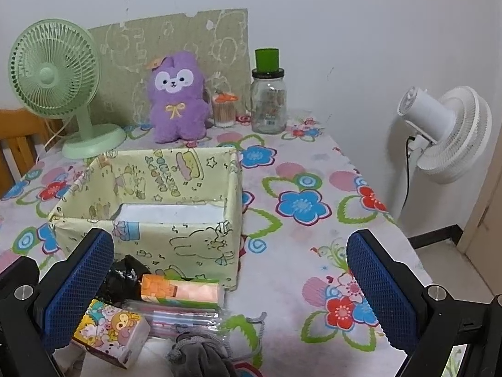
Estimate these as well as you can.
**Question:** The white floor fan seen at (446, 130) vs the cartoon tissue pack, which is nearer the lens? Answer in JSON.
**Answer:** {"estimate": "cartoon tissue pack"}

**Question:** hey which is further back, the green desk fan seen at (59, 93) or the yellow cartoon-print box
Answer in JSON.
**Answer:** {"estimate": "green desk fan"}

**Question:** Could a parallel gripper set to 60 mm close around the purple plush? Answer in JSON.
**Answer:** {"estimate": false}

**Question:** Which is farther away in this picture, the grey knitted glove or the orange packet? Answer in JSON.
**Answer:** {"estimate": "orange packet"}

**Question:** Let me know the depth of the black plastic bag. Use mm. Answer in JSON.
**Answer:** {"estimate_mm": 236}

